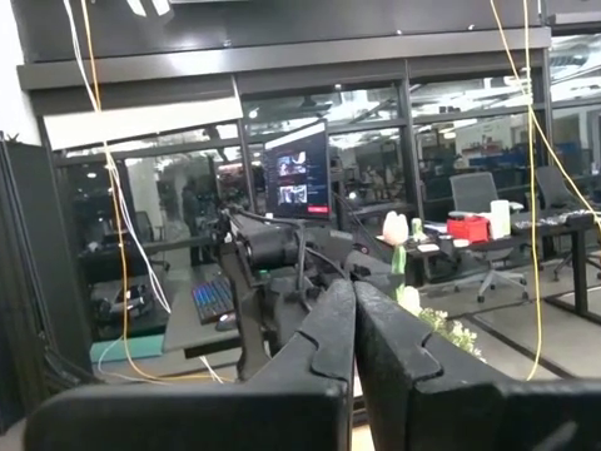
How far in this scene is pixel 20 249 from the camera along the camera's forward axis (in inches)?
27.07

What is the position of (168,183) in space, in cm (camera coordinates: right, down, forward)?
(-113.9, -36.4, 355.7)

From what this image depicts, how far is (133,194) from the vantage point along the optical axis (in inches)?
139.20

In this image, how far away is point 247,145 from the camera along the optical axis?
11.684 ft

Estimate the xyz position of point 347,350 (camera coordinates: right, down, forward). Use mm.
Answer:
(8, 21, 68)

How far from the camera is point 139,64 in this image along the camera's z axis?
11.031 ft

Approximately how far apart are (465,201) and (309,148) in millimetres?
2627

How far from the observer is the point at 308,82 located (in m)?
3.548

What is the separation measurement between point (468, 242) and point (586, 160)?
3171 mm

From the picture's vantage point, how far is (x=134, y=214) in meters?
3.546

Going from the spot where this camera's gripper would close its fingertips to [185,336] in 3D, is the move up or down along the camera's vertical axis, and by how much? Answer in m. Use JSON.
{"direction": "down", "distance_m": 0.320}

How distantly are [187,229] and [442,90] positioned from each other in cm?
271.0

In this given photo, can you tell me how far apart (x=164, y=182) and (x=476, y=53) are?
3.108 meters

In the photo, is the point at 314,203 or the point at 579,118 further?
the point at 579,118

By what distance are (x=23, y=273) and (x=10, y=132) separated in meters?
2.992

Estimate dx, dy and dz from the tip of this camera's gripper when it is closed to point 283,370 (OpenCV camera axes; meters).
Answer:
(-0.018, 0.004, -0.046)

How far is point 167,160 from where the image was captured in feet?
11.605

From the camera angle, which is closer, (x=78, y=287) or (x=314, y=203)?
(x=314, y=203)

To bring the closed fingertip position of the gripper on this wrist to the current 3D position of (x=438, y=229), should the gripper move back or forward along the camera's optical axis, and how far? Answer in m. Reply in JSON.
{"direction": "forward", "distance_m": 2.673}

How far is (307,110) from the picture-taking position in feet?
11.837

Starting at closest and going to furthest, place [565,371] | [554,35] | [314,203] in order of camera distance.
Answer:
[314,203] → [565,371] → [554,35]

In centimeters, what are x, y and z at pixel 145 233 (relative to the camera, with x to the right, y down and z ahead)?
(-133.6, 7.0, 356.7)

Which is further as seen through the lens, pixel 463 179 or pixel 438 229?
pixel 463 179

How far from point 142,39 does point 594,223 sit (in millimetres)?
3665

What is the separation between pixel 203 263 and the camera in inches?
143.25

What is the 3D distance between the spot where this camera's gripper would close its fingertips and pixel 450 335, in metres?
0.680

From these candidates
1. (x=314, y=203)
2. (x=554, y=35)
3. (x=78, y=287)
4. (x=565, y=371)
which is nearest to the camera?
(x=314, y=203)
